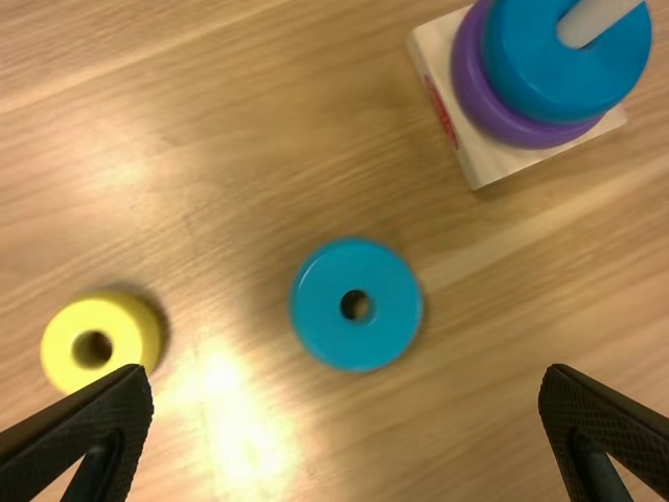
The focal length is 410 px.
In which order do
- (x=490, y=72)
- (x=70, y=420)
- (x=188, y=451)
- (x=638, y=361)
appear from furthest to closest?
(x=638, y=361) > (x=188, y=451) > (x=490, y=72) > (x=70, y=420)

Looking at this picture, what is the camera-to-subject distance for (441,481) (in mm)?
205

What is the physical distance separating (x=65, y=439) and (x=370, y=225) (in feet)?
0.538

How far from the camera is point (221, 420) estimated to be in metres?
0.198

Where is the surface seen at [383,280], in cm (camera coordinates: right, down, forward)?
(2.1, 1.5, 18.8)

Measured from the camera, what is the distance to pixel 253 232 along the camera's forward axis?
0.669 ft

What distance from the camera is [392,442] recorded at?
0.671ft

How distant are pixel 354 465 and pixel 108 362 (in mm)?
126

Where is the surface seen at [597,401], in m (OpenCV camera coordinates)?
(0.043, 0.025, 0.068)

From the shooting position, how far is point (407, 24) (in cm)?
21.5

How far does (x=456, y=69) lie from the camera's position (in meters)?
0.186

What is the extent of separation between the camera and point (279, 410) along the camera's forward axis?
20.1 cm

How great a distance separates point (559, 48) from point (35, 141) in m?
0.239

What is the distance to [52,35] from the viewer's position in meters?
0.200

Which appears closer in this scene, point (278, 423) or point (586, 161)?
point (278, 423)

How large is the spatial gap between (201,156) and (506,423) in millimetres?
206

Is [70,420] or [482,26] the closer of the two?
[70,420]

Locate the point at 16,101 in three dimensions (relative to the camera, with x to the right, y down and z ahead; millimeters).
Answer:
(-157, -72, 197)

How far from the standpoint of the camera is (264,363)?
201 mm

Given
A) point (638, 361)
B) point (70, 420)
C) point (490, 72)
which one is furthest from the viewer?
point (638, 361)

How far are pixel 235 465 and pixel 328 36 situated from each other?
0.221 metres

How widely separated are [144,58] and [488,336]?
22.5 cm
